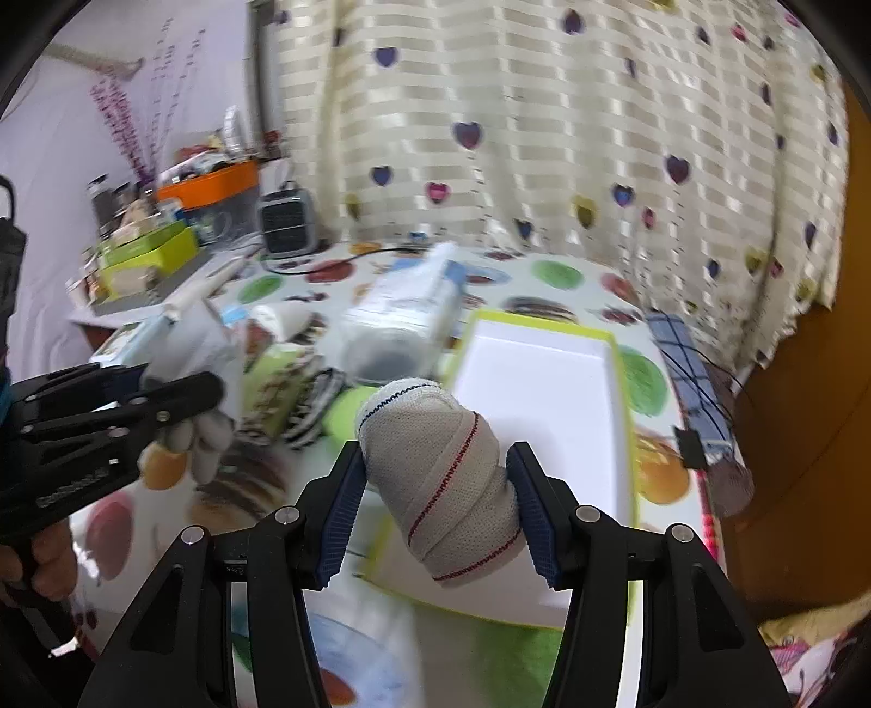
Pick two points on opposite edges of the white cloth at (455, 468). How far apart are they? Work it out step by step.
True size: about 4.3 cm
Opposite edges: (387, 508), (498, 444)
Apparent size = sqrt((498 - 387)^2 + (508 - 444)^2) = 128 px
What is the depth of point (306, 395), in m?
0.273
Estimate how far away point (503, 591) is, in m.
0.163
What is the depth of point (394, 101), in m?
0.511
